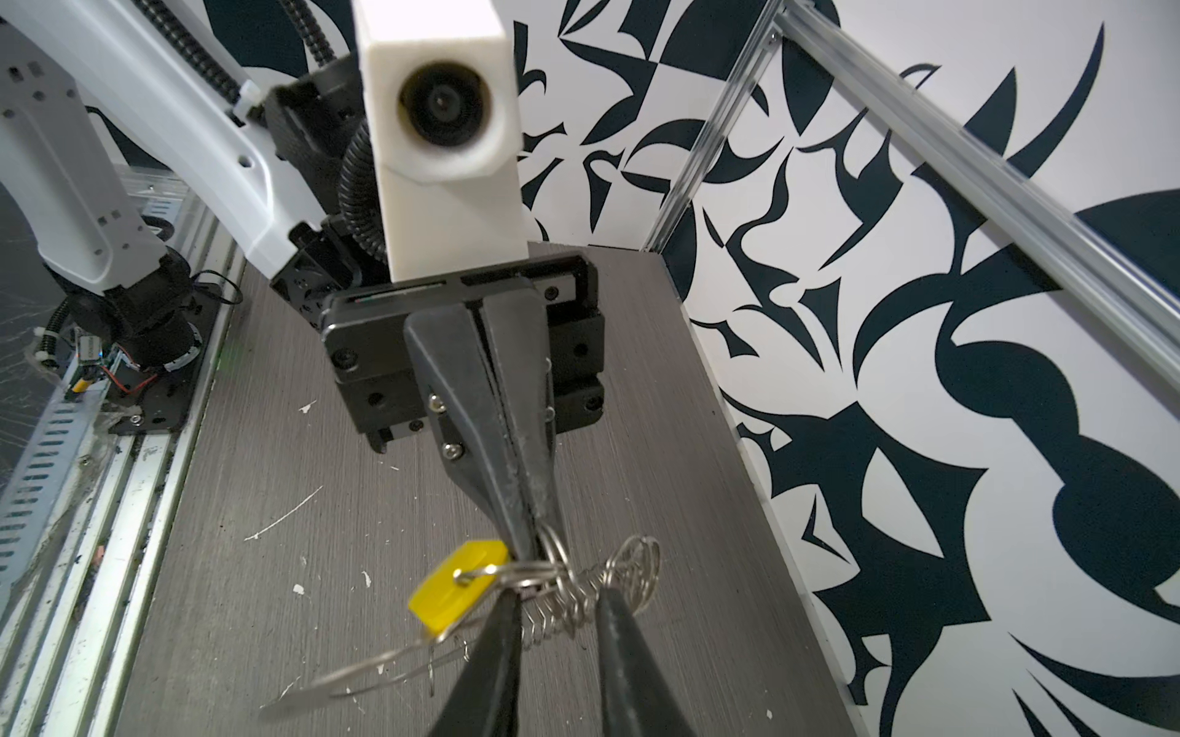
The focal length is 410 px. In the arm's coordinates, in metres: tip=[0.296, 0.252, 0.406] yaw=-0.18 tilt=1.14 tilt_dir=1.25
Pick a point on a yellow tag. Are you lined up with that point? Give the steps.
Yellow tag: at (489, 551)
Going straight down, the gripper lands at: (559, 608)
Gap right in the image ~ -0.016 m
Gap up in the image ~ 0.014 m
Image right, in the arm's axes = (cos(yaw), sin(yaw)) = (cos(-0.18), sin(-0.18)) = (0.984, -0.179)
Image up, in the arm's axes = (-sin(yaw), cos(yaw)) = (0.179, 0.984)
Move = gap right * image right + gap up * image up = -0.016 * (0.984, -0.179) + 0.014 * (0.179, 0.984) = (-0.013, 0.017) m
Target = tip + move = (0.296, 0.252) + (-0.013, 0.017) = (0.283, 0.269) m
Length of the move = sqrt((-0.013)**2 + 0.017**2) = 0.021 m
Lined up (within 0.02 m)? 0.021 >= 0.02, so no
